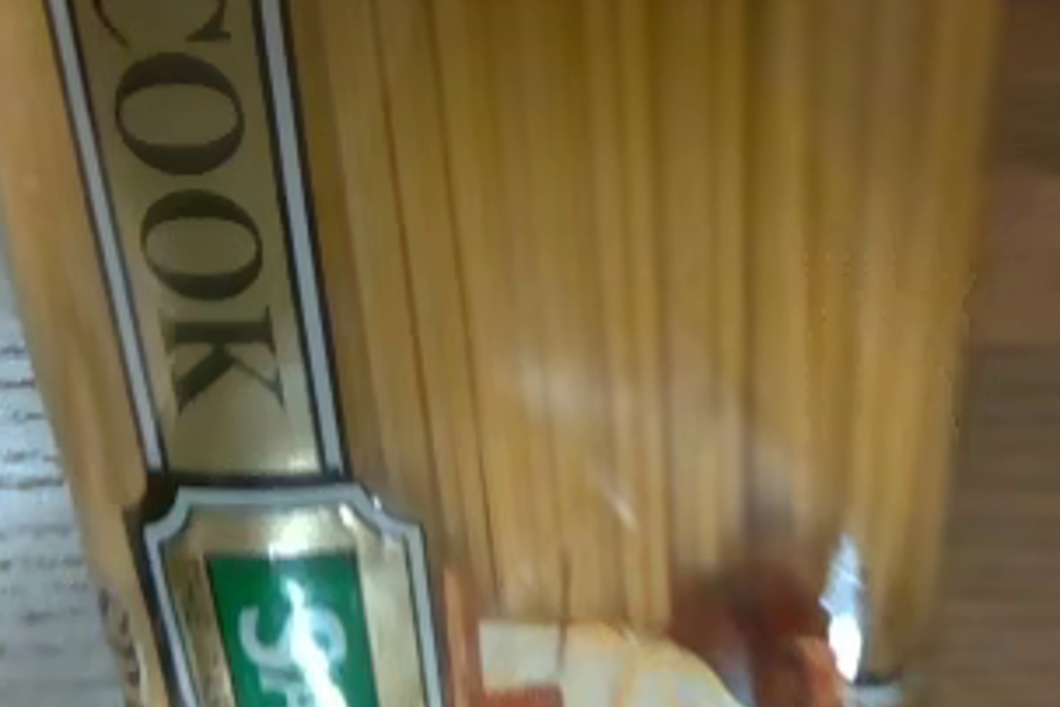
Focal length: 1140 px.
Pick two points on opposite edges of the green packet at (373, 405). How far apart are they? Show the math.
Actual size ≈ 7.7 cm
Edge pixels: (47, 405), (953, 405)
Size in pixels = 953 - 47 = 906 px
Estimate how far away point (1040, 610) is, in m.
0.139
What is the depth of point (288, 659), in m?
0.099
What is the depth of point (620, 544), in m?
0.096
